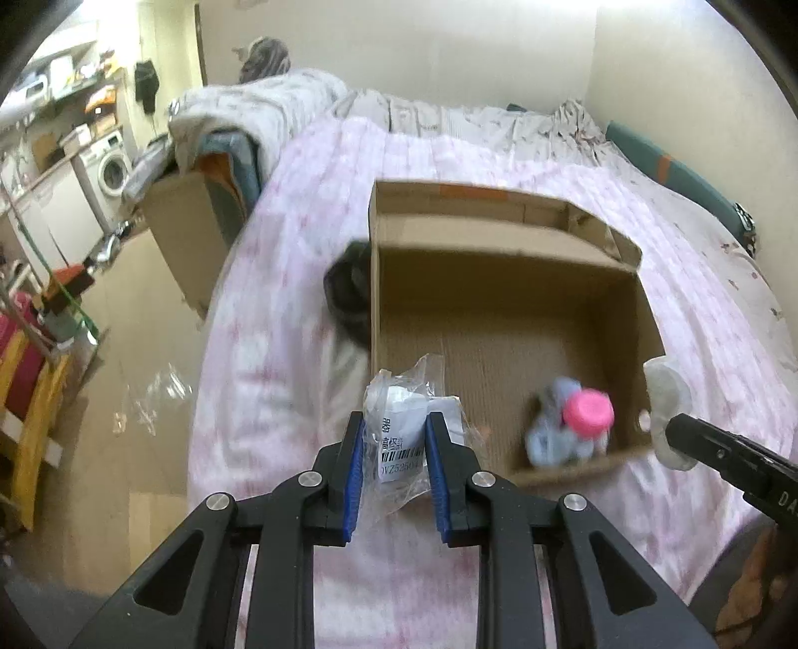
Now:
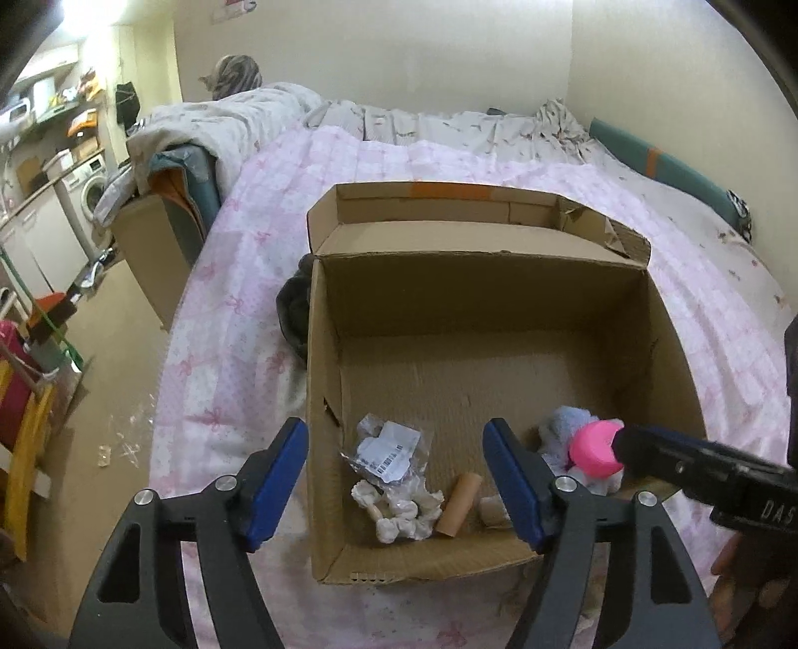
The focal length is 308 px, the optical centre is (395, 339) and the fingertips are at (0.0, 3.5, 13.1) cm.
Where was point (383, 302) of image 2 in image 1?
[420, 285]
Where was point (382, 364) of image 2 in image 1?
[415, 336]
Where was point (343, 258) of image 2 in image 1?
[395, 249]
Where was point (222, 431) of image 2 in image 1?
[273, 388]
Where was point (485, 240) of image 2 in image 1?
[504, 240]
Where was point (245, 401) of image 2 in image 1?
[293, 361]
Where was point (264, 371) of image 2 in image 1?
[309, 336]
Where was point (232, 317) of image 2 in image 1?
[280, 289]
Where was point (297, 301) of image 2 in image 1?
[341, 279]
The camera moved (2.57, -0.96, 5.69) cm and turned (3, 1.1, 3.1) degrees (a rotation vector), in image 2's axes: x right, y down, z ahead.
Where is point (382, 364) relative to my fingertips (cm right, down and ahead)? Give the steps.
Same point in image 1: (415, 336)
Lens distortion: small
With the camera's turn undone = (415, 336) rotated by (-3, -1.1, -3.1) degrees = (409, 351)
Disparity in x = 409 - 382 = 27 px
Pixels from centre = 409 - 395 = 14 px
Depth = (focal length * move right - pixels from centre * move ahead) / disparity = (308 * 2.57 - 14 * 5.69) / 27 = (791.56 - 79.66) / 27 = 711.9 / 27 = 26.4 cm
Right of the camera = (x - centre x) * depth / focal length = (382 - 395) * 26.4 / 308 = -1.1 cm
Down from the camera = (y - centre y) * depth / focal length = (364 - 339) * 26.4 / 308 = 2.1 cm
From the fingertips = (right, down, depth) - fingertips = (-1.1, 2.1, 26.4) - (0.0, 3.5, 13.1) = (-1.1, -1.4, 13.3) cm
Is that point where the fingertips would close? no
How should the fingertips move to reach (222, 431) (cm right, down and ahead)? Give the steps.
Same point in image 1: (273, 388)
Lens distortion: too large to triangulate
Estimated depth ~ 23.4 cm
Right of the camera ~ -15.4 cm
Down from the camera ~ 8.1 cm
From the fingertips = (right, down, depth) - fingertips = (-15.4, 8.1, 23.4) - (0.0, 3.5, 13.1) = (-15.4, 4.6, 10.3) cm
Is that point where the fingertips would close? no
